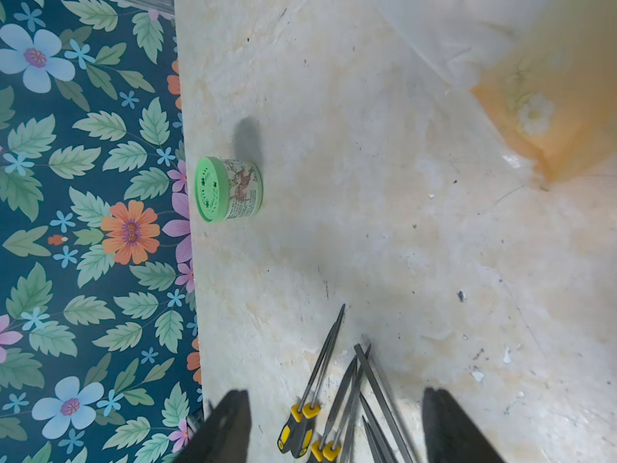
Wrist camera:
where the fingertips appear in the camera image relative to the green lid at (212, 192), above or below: below
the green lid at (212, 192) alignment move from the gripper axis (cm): left by 12.6 / down by 4.6
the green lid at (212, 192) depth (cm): 36.0
